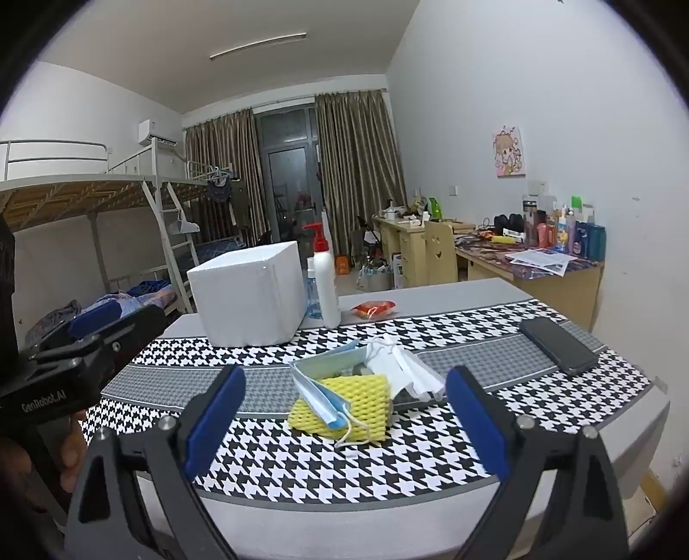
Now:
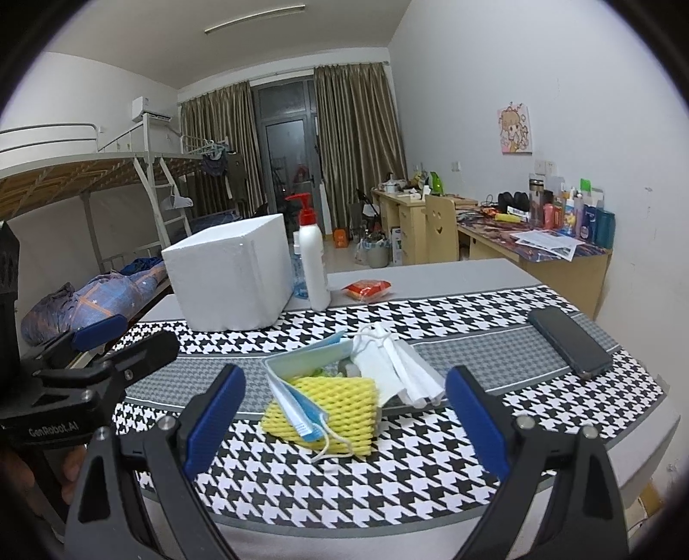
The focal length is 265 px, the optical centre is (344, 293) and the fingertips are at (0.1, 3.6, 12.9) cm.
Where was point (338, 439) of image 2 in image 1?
[359, 424]
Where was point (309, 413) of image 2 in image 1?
[334, 403]
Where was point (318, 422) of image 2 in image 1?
[342, 411]
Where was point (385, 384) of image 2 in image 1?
[395, 380]
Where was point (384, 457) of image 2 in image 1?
[397, 442]
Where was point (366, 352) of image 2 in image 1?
[377, 357]
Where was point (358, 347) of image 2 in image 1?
[371, 353]
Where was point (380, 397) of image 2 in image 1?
[391, 390]
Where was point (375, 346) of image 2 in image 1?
[385, 353]
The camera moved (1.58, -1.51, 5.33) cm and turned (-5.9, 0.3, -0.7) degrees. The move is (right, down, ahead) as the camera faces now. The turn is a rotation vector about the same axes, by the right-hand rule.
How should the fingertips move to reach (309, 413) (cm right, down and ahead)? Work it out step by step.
In image 1: (334, 403)
Lens distortion: small
With the camera's turn undone = (334, 403) rotated by (5.9, -0.3, 0.7) degrees = (332, 372)
Shift in y = 372 − 413 = -41 px
Pixels from centre = 372 − 293 = 79 px
Depth = (focal length × move down − pixels from centre × move ahead) / shift = (265 × (-1.51) − 79 × 5.33) / (-41) = (-400.15 − 421.07) / (-41) = -821.22 / (-41) = 20.0 cm
Right of the camera ≈ -2.9 cm
Down from the camera ≈ 9.8 cm
Offset = (right, down, depth) − fingertips = (-2.9, 9.8, 20.0) − (0.1, 3.6, 12.9) = (-3.0, 6.2, 7.1) cm
If I closed now, would that point be between the fingertips? no
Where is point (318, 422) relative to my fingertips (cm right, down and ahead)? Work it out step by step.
In image 1: (342, 411)
Lens distortion: small
With the camera's turn undone = (342, 411) rotated by (5.9, -0.3, 0.7) degrees = (339, 380)
Shift in y = 380 − 422 = -42 px
Pixels from centre = 380 − 293 = 87 px
Depth = (focal length × move down − pixels from centre × move ahead) / shift = (265 × (-1.51) − 87 × 5.33) / (-42) = (-400.15 − 463.71) / (-42) = -863.86 / (-42) = 20.6 cm
Right of the camera ≈ -2.2 cm
Down from the camera ≈ 11.0 cm
Offset = (right, down, depth) − fingertips = (-2.2, 11.0, 20.6) − (0.1, 3.6, 12.9) = (-2.3, 7.4, 7.7) cm
If I closed now, would that point be between the fingertips? no
